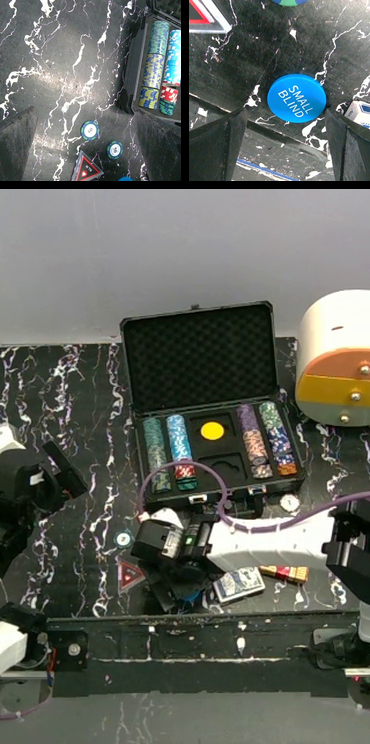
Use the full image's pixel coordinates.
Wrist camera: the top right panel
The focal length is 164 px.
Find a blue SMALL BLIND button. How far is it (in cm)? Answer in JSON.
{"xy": [296, 98], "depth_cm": 13.8}
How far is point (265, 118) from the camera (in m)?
0.162
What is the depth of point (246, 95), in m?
0.145
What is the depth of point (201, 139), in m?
0.077
